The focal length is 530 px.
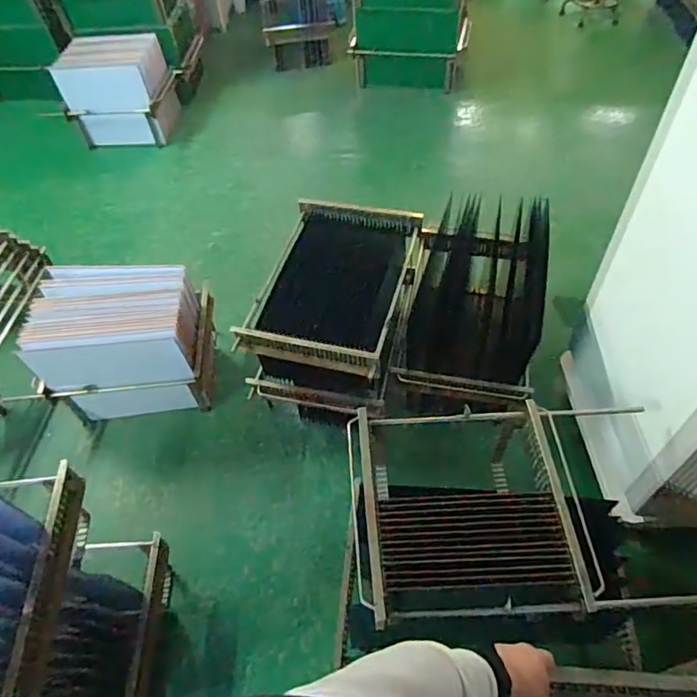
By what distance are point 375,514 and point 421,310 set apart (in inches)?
35.08

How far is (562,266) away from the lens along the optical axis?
2.325 metres

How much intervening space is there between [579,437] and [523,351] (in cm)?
36.3

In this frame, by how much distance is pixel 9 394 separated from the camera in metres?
1.930

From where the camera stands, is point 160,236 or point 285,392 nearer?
point 285,392

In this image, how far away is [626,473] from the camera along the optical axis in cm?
147.1

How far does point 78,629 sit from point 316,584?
24.89 inches

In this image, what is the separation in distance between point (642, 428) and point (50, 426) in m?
1.839

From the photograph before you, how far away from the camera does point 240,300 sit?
2.255 meters

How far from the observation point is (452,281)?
68.37 inches

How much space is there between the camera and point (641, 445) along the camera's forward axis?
1.388 meters

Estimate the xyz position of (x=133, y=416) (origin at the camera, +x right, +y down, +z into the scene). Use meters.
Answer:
(-0.785, 0.248, 1.946)

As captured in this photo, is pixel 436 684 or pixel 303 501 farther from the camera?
pixel 303 501

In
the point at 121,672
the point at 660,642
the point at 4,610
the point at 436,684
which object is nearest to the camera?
the point at 436,684

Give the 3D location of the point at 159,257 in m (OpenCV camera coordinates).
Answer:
(-0.840, -0.402, 2.368)

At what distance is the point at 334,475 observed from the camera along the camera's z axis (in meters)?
1.695

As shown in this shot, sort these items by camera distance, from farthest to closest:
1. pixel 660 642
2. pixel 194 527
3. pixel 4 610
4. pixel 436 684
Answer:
pixel 194 527, pixel 660 642, pixel 4 610, pixel 436 684

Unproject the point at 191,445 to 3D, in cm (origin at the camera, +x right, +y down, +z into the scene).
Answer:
(-54.3, 33.5, 185.1)

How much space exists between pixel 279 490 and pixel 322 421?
25.6 centimetres

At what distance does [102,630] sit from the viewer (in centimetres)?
112.9

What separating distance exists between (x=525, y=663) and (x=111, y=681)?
3.133 ft

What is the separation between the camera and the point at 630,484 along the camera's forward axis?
145.7 centimetres

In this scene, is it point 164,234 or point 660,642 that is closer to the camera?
point 660,642
